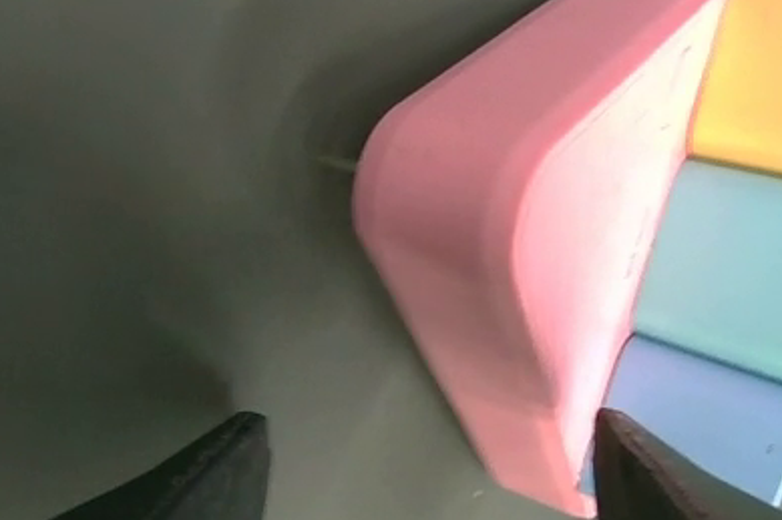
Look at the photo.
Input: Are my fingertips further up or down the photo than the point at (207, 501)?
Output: up
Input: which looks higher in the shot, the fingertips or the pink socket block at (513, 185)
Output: the pink socket block at (513, 185)
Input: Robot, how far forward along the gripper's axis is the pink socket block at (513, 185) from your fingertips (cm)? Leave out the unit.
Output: 0.9
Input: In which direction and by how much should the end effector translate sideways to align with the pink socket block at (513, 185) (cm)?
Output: right by 1.2
